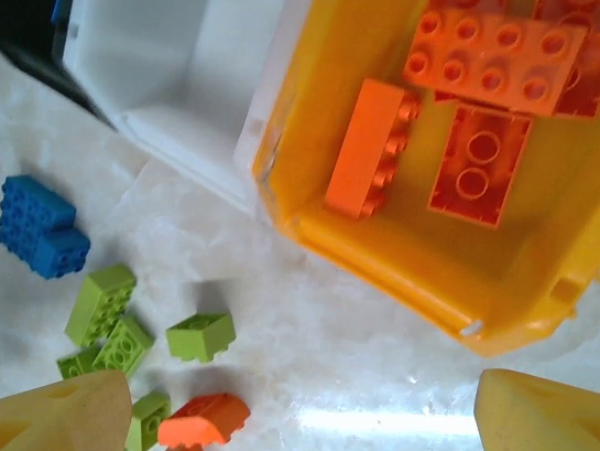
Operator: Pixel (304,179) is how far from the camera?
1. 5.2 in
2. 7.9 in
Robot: 2. 7.9 in
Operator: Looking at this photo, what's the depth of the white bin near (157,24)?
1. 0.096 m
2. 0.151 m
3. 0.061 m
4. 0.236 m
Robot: 4. 0.236 m
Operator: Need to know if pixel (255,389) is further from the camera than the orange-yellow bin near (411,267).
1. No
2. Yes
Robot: 2. Yes
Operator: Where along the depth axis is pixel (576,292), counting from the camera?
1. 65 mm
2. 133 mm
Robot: 2. 133 mm
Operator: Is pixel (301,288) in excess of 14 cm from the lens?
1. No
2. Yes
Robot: 2. Yes
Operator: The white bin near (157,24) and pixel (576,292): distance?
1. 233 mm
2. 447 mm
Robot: 1. 233 mm
